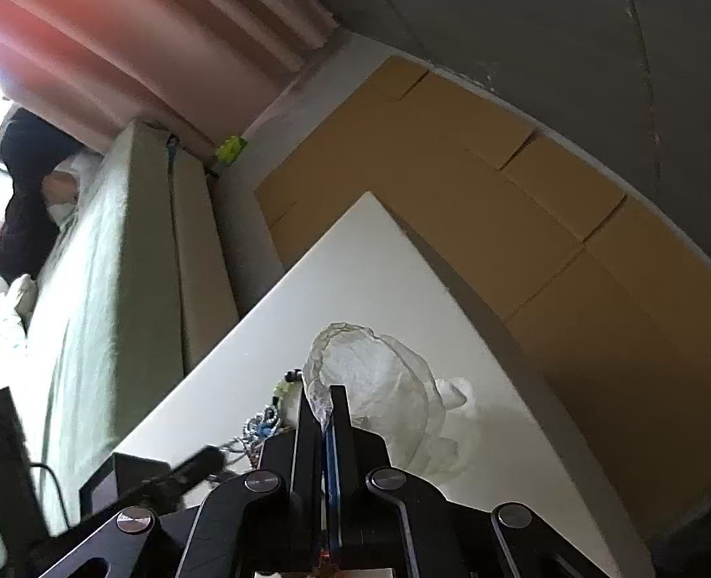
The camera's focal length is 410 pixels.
Q: Who's farther from the camera here, the surface at [155, 3] or the surface at [218, 442]?
A: surface at [155, 3]
Q: farther from camera: the surface at [524, 399] than the surface at [99, 13]? Yes or no?
A: No
Q: At what distance from the camera does the surface at [523, 10] appear? Report lengths in centimetres. A rough figure will do. Leave out the unit.
A: 45
